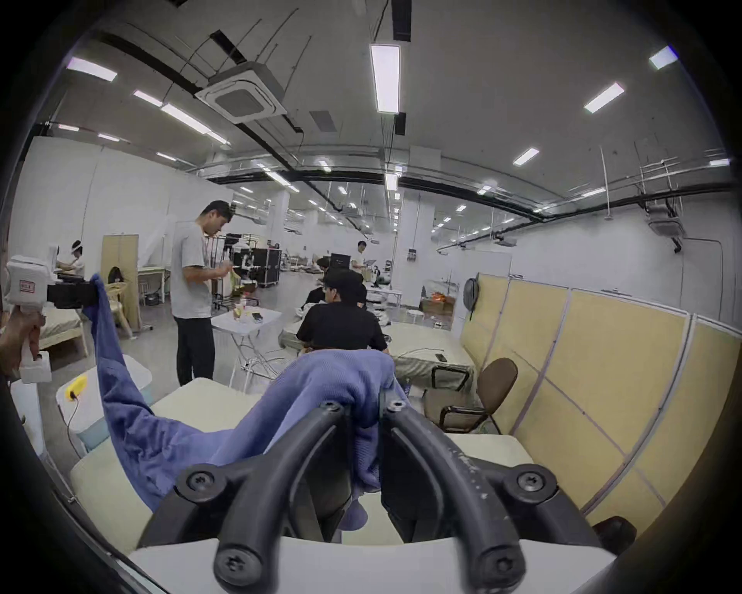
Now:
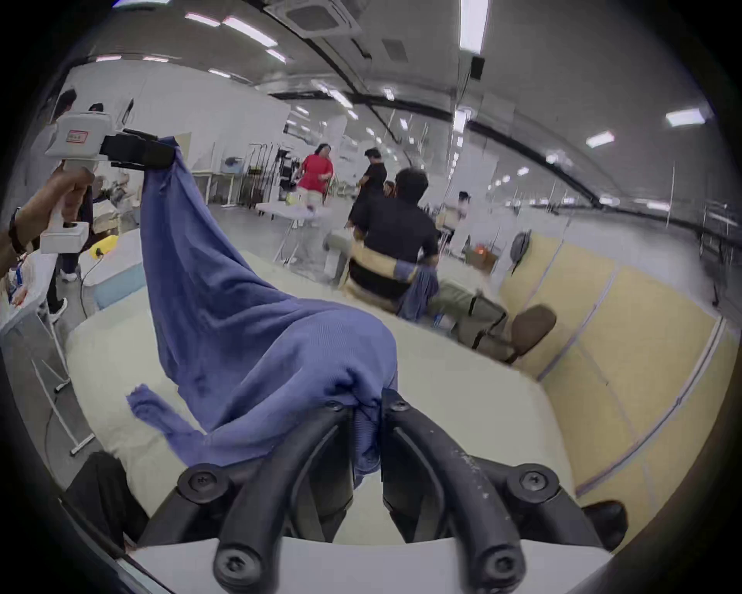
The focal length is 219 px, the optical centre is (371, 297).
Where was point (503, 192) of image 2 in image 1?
[447, 230]
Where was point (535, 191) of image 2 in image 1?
[476, 222]
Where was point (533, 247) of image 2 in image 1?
[484, 290]
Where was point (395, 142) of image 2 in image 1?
[337, 211]
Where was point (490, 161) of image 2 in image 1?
[427, 210]
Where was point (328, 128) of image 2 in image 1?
[273, 205]
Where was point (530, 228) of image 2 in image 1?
[477, 272]
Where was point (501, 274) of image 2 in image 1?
[460, 323]
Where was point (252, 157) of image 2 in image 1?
[200, 250]
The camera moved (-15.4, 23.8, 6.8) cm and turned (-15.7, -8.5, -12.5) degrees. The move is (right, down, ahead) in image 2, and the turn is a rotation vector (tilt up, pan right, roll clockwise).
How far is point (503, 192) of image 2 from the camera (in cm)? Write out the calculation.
Same point in image 1: (447, 230)
Lens distortion: too large to triangulate
Depth by eye: about 577.9 cm
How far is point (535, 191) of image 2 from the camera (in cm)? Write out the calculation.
Same point in image 1: (476, 222)
Lens distortion: too large to triangulate
Depth by eye: about 539.5 cm
